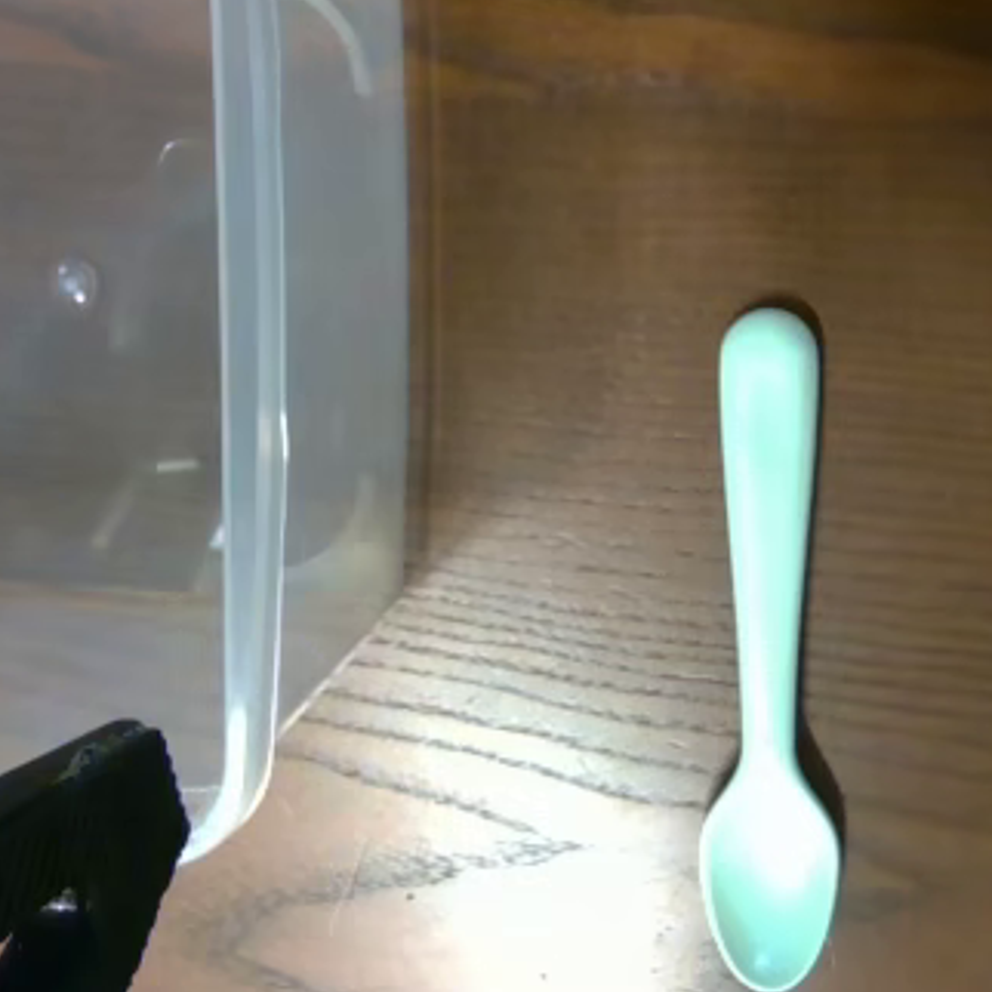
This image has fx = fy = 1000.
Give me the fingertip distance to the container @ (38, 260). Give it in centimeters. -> 23.1
